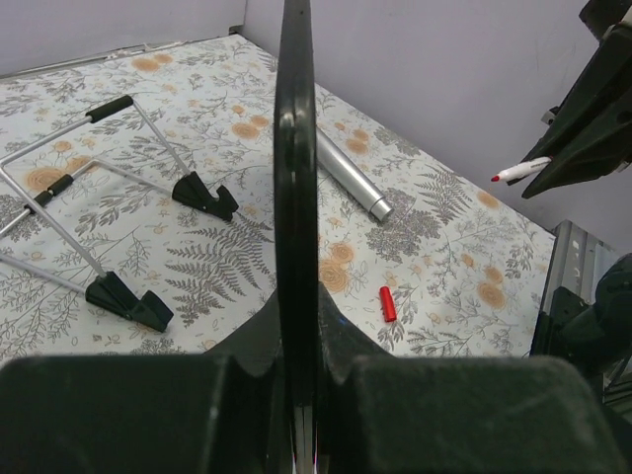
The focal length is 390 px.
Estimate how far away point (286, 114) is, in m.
0.07
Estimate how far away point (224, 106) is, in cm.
59.2
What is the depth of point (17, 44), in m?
0.50
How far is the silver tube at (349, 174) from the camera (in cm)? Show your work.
Physical size: about 3.2 cm
Edge pixels: (340, 184), (357, 167)
Size in pixels = sqrt((357 - 340)^2 + (184 - 167)^2) = 24 px
Depth = focal length * physical size / size in pixels = 390 * 3.2 / 24 = 52.0 cm
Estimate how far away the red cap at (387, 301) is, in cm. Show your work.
Physical size: about 4.1 cm
Edge pixels: (384, 286), (391, 321)
Size in pixels = sqrt((391 - 384)^2 + (321 - 286)^2) = 36 px
Depth = focal length * physical size / size in pixels = 390 * 4.1 / 36 = 44.4 cm
